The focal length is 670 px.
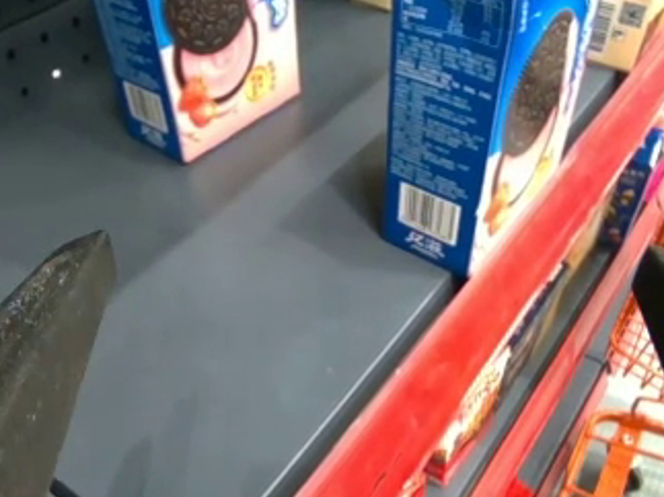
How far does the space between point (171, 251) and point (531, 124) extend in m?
0.166

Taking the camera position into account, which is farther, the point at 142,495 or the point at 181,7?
the point at 181,7

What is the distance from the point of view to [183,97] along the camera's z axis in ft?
1.113

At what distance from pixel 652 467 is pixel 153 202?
1096 millimetres

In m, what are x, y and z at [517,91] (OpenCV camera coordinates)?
(0.070, -0.059, 0.262)

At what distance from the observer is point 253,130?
372 mm

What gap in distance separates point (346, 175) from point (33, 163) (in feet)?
0.539

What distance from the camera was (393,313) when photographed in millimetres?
287

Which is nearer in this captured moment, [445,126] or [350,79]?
[445,126]

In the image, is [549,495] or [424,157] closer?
[424,157]

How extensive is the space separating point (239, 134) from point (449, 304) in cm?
15.2

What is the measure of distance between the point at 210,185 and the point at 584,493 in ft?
3.059

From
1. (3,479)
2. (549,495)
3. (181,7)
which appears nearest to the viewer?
(3,479)

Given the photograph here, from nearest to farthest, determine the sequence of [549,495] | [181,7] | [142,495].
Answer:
[142,495] → [181,7] → [549,495]

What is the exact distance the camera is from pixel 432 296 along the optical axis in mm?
296

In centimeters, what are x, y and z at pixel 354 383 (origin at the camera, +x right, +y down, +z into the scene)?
(0.8, 5.3, 26.0)

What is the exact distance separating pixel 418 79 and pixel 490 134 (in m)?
0.035

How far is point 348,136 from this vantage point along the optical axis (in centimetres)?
37.1

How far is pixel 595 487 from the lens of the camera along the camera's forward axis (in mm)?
1078

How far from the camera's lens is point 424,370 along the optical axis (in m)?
0.275

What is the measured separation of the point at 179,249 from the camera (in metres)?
0.306

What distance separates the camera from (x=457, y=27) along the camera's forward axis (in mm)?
247

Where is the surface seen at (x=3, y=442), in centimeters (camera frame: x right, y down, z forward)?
(-4.2, 2.5, 8.3)
